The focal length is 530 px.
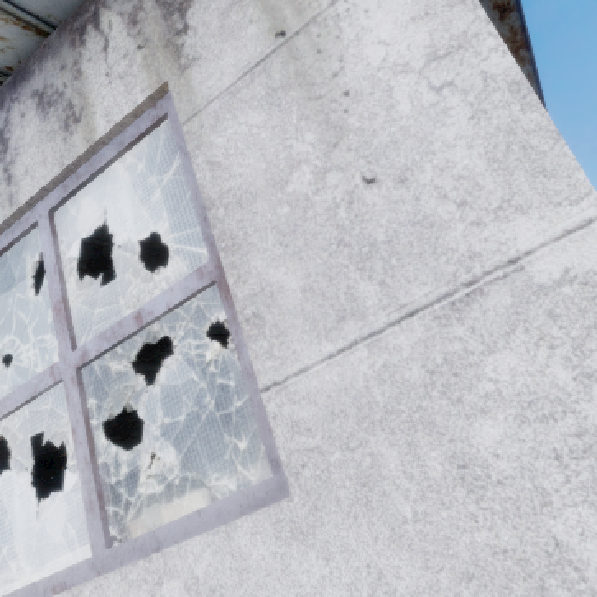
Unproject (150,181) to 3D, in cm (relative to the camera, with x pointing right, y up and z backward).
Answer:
(-137, 111, -520)

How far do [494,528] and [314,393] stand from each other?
0.77 m

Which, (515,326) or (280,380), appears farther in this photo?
(280,380)

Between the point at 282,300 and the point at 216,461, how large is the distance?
19342 mm

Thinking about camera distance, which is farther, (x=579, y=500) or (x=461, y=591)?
(x=461, y=591)

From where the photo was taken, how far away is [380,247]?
192cm

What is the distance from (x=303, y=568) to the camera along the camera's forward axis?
189cm

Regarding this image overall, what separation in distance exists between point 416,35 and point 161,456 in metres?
18.5

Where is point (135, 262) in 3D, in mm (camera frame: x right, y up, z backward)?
(-1916, 434, -6601)

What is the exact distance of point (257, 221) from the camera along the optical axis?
7.46 ft

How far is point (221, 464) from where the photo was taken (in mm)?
21956

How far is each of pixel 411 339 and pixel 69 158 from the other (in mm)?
2307

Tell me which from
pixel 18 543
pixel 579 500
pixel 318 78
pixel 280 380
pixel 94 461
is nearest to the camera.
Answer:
pixel 579 500

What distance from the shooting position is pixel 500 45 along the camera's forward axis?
1786 mm

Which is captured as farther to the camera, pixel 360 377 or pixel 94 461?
pixel 94 461

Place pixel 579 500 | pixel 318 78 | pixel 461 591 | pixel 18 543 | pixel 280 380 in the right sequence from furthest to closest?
pixel 18 543
pixel 318 78
pixel 280 380
pixel 461 591
pixel 579 500

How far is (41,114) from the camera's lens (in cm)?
334

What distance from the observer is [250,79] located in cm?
243

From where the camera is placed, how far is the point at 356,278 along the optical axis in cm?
196

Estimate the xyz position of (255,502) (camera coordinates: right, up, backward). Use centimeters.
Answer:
(-16, -81, -212)

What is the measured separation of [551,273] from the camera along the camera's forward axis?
1571 millimetres

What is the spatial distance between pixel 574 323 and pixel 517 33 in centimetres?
458

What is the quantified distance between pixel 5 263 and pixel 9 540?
43.2 feet
